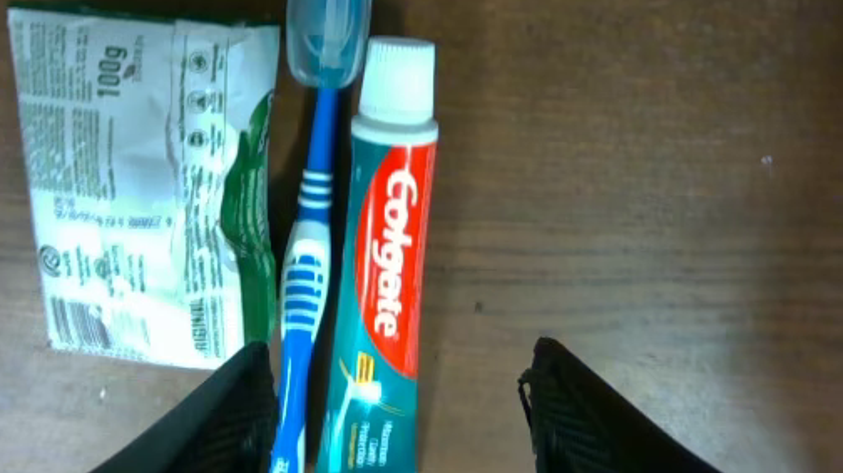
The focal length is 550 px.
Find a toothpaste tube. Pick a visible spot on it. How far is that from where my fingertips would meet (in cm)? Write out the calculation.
Where the fingertips would meet: pixel (402, 370), depth ≈ 9.5 cm
Toothpaste tube: pixel (368, 418), depth ≈ 15.3 cm
Ahead = object depth − fingertip depth = 15.3 − 9.5 = 5.8 cm
Right of the fingertips ≈ -1.0 cm
Down from the fingertips ≈ 3.4 cm
Straight-line distance = √(ahead² + right² + down²) = √(5.8² + (-1.0)² + 3.4²) = 6.8 cm
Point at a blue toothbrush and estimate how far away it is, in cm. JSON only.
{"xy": [328, 14], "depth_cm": 11.8}
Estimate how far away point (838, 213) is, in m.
0.152
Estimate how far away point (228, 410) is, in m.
0.071
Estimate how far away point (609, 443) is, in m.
0.061
